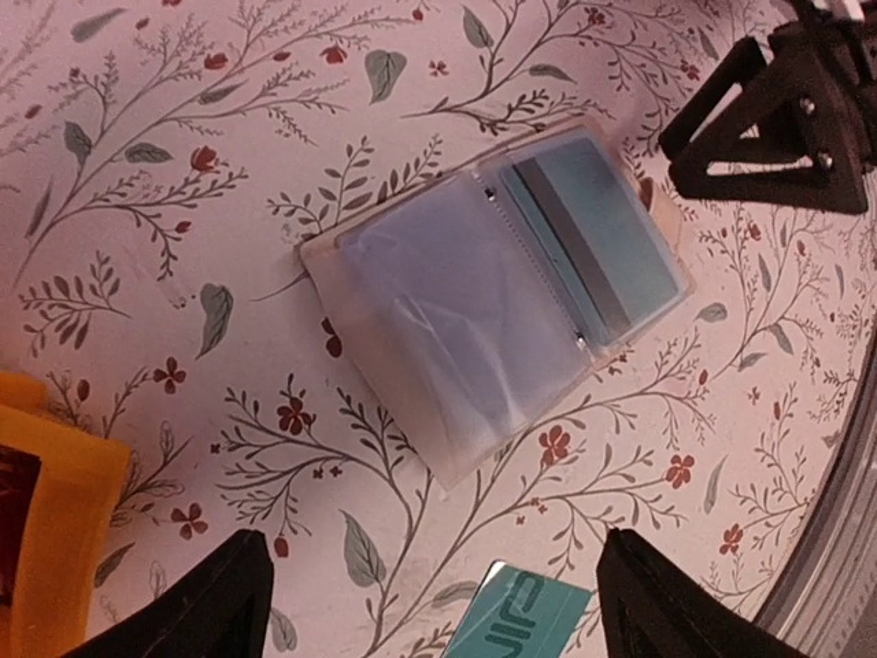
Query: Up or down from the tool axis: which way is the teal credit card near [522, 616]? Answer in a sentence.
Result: The gripper should go down.
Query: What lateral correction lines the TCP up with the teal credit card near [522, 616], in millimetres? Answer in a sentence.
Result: It's 37 millimeters right.
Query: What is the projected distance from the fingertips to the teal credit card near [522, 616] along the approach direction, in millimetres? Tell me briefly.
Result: About 37 millimeters along the axis.
